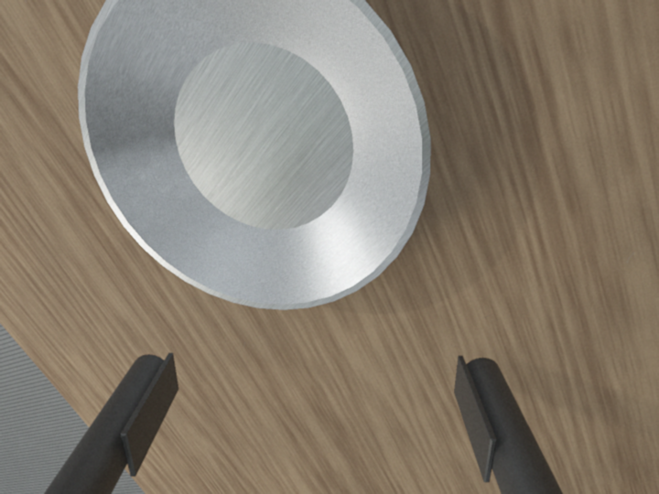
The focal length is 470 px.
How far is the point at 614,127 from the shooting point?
170mm

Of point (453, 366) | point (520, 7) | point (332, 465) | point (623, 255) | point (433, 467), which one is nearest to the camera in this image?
point (520, 7)

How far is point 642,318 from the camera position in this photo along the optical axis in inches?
8.00

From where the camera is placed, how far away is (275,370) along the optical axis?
273mm

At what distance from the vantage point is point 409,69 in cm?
15.5

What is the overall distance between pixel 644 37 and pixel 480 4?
0.055 meters

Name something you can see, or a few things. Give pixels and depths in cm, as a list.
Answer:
- plate (256, 142): 20.2 cm

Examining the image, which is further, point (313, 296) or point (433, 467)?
point (433, 467)

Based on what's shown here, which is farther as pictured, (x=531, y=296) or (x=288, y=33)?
(x=531, y=296)

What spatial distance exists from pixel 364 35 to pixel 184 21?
2.82 inches

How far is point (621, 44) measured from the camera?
15.8 cm

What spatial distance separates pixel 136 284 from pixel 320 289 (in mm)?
120

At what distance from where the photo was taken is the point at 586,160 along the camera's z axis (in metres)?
0.178

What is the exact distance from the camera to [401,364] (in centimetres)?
24.8

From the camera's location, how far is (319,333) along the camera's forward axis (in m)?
0.251

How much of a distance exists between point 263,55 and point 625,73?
132 millimetres

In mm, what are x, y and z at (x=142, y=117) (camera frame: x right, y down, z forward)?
(-81, -56, 203)

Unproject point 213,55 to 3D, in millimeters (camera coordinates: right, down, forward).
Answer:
(-47, -78, 189)
